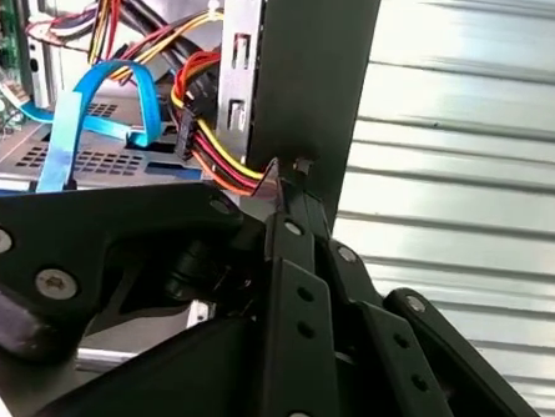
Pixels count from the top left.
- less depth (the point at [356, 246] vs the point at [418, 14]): The point at [418, 14]
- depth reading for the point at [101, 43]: 25 cm
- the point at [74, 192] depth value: 9 cm
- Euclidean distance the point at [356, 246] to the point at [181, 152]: 26 cm
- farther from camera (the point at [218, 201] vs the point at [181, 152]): The point at [181, 152]
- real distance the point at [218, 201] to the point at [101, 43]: 18 cm
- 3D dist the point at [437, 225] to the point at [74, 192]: 36 cm
